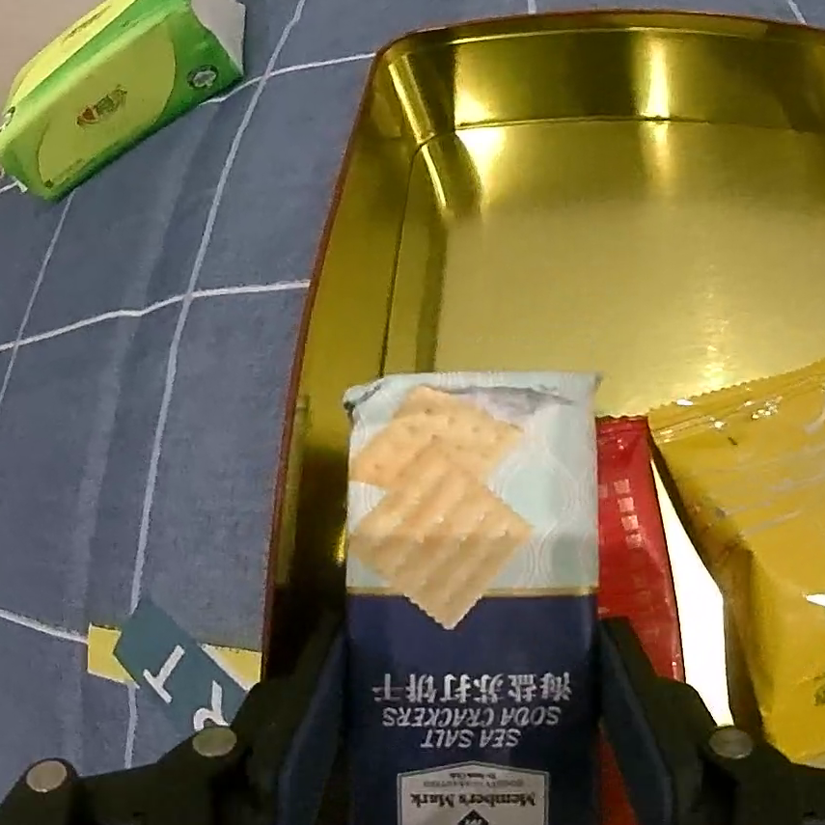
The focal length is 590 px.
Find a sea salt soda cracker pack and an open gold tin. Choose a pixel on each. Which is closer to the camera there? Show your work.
Sea salt soda cracker pack: pixel (474, 615), depth ≈ 10.7 cm
Open gold tin: pixel (676, 94), depth ≈ 16.0 cm
Depths: 10.7 < 16.0
Answer: sea salt soda cracker pack
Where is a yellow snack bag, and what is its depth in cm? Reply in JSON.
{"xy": [821, 547], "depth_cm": 11.7}
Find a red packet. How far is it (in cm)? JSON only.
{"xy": [633, 537], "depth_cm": 13.3}
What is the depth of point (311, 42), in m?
0.23
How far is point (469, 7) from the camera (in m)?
0.21
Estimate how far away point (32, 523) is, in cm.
19.0
